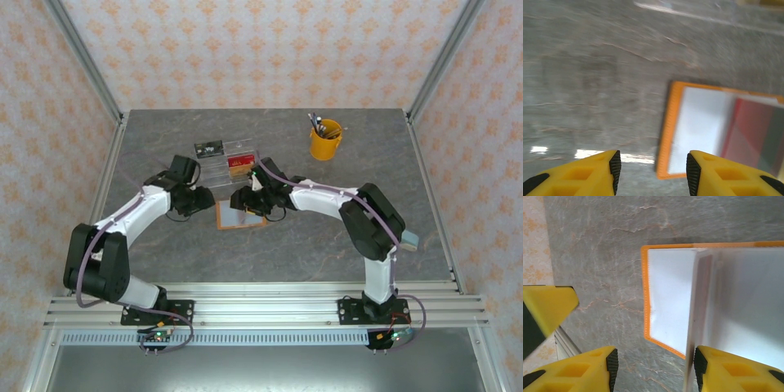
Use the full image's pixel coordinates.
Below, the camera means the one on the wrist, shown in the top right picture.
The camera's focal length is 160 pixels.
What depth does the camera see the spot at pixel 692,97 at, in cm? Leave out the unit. 15.9
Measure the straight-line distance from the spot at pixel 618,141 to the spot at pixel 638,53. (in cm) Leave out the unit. 8.5
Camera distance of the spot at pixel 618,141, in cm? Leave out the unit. 15.5
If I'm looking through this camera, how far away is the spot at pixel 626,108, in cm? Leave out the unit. 15.1
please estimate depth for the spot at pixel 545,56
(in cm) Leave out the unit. 12.4
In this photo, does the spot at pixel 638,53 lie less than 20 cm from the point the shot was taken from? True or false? true
